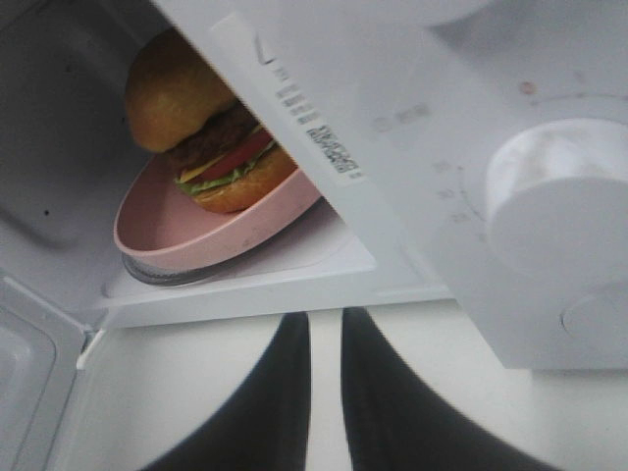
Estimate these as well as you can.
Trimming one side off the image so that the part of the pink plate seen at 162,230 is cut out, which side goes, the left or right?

Left

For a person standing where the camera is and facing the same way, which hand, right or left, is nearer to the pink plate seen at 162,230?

Left

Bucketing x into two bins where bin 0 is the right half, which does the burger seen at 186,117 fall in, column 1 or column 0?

Column 1

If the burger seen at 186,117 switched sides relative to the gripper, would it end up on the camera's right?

Yes

